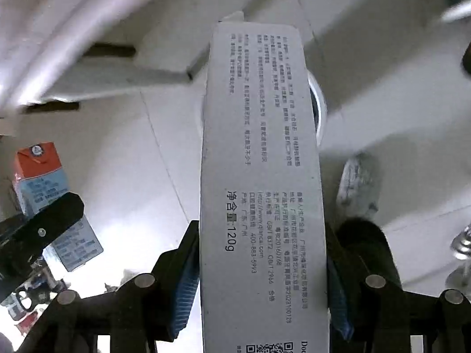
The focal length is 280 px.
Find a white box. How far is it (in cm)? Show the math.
Position in the image: (263, 193)
Edge pixels: (199, 227), (324, 227)
Apparent size = 324 - 199 = 125 px
Physical size ≈ 4.5 cm
Depth = focal length × physical size / apparent size = 280 × 4.5 / 125 = 10.1 cm
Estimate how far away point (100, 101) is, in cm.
95.7
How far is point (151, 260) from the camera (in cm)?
105.8
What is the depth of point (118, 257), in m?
1.13
